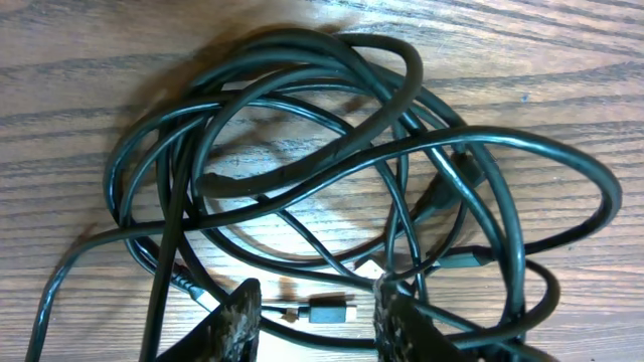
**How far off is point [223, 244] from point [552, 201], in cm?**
About 16.3 centimetres.

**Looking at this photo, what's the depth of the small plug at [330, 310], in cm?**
About 18.4 centimetres.

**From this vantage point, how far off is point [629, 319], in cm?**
About 25.7 centimetres.

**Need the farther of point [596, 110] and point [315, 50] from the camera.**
Point [596, 110].

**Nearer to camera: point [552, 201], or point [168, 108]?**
Point [168, 108].

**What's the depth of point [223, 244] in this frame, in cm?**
About 14.4 centimetres.

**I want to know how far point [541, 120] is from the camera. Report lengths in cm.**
About 13.5 centimetres.

